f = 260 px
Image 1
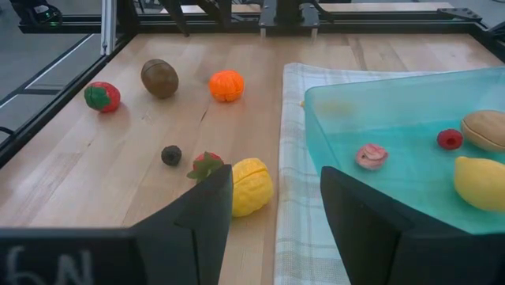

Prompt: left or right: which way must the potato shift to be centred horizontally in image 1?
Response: Left

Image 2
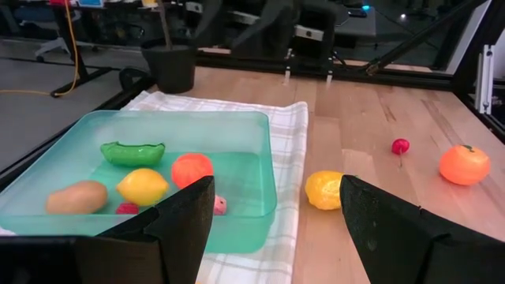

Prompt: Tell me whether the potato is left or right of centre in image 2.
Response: Left

